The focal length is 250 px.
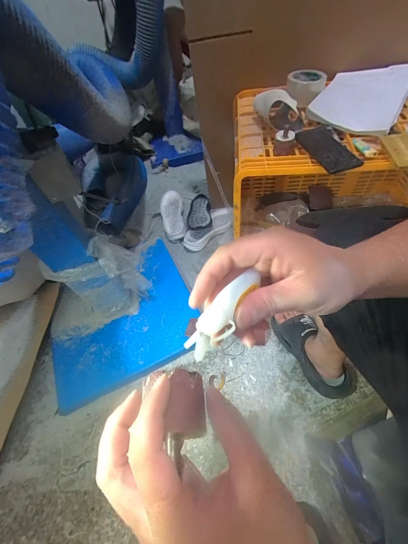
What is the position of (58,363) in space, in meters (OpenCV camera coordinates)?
(-0.472, 0.294, 0.799)

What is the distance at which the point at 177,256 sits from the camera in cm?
103.6

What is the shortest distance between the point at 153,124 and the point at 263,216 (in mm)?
973

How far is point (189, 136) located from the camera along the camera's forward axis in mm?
1438

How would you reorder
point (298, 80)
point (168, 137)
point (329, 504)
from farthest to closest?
point (168, 137) → point (298, 80) → point (329, 504)

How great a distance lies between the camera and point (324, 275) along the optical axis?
0.176 m

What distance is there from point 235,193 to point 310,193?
60.5 centimetres

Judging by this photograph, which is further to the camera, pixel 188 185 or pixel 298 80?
pixel 188 185

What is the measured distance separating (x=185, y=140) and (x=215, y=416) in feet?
4.976

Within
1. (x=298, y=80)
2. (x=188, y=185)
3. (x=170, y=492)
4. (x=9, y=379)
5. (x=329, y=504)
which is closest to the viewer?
(x=170, y=492)

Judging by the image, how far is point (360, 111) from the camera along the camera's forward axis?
647 millimetres

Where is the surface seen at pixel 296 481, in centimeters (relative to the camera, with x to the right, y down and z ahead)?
(22.7, 51.3, 60.6)

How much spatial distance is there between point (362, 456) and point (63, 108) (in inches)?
32.98

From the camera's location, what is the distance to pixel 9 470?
0.690m

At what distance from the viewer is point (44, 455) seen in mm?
703

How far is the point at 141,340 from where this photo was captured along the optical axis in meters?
0.808

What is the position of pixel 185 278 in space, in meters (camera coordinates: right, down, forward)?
(-0.074, 0.025, 0.973)

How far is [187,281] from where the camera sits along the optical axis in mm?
962

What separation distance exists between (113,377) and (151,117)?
1375mm

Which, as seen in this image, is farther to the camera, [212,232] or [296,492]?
[212,232]

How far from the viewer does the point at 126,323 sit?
84.6 centimetres

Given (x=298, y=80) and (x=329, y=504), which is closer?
(x=329, y=504)

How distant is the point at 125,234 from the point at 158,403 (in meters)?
1.041
